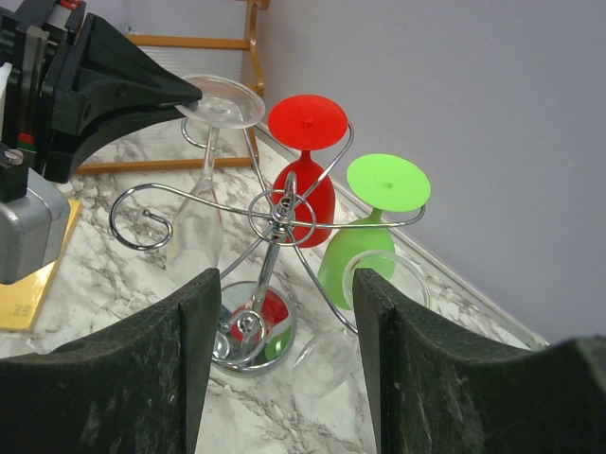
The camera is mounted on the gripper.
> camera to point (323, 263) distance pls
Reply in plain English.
Point (323, 263) sits about 16.7in away.
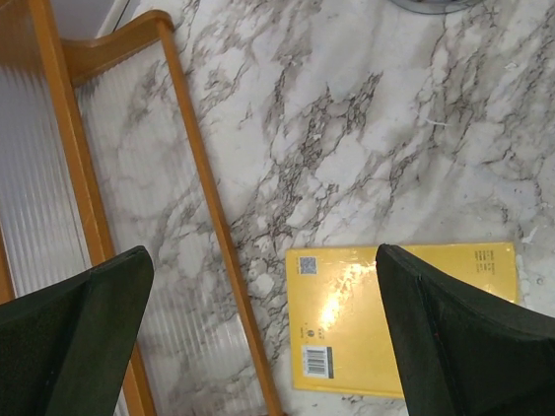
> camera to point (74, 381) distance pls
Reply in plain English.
Point (74, 381) sits about 3.7in away.
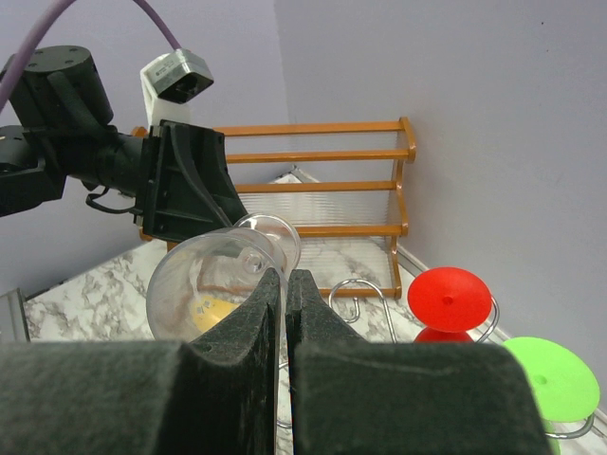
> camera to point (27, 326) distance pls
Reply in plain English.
Point (27, 326) sits about 29.8in away.
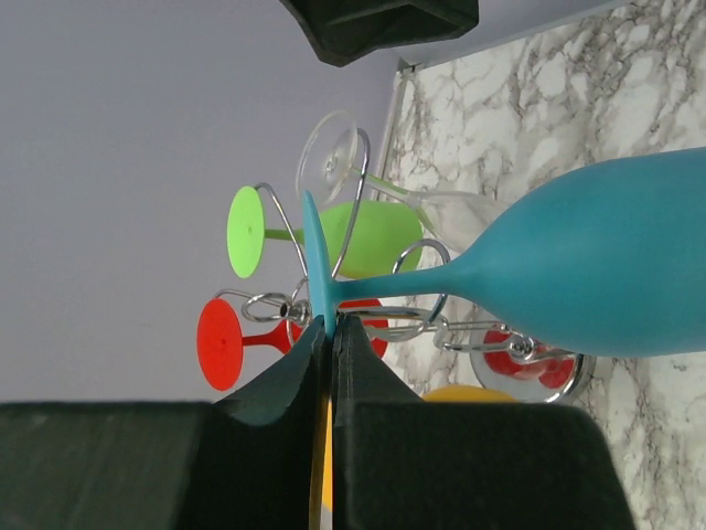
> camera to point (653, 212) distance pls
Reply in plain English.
Point (653, 212) sits about 5.0in away.
